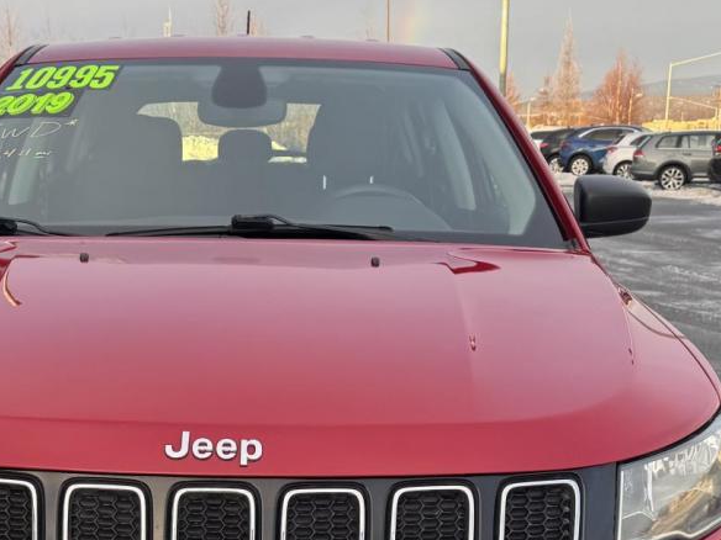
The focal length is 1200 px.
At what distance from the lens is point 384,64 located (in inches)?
143

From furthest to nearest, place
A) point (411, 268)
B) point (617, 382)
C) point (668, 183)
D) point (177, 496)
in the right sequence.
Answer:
point (668, 183) → point (411, 268) → point (617, 382) → point (177, 496)

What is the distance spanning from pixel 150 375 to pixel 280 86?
1.70 meters

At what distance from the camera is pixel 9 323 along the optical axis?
206 centimetres

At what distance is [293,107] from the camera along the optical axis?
11.0 ft

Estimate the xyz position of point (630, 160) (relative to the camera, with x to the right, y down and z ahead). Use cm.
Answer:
(723, -287, 3419)

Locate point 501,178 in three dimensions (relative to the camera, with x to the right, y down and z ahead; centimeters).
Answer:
(36, -23, 324)

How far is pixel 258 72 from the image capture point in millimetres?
3481

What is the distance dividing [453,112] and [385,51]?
459 mm

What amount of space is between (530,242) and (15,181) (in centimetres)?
131

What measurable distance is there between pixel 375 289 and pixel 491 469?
66cm

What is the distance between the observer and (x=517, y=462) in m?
1.81

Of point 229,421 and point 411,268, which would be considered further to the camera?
point 411,268

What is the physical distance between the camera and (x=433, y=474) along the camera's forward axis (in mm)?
1767

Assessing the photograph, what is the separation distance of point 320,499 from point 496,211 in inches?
58.4

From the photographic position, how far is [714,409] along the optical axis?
2150 mm

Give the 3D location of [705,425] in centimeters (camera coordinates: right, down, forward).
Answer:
(58, 27, 209)

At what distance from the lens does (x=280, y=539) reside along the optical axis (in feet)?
5.66

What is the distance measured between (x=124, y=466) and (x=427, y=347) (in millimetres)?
602

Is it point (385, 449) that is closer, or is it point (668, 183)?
point (385, 449)

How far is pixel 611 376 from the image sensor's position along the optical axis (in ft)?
6.77

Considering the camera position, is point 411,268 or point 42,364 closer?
point 42,364

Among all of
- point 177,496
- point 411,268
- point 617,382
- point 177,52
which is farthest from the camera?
point 177,52
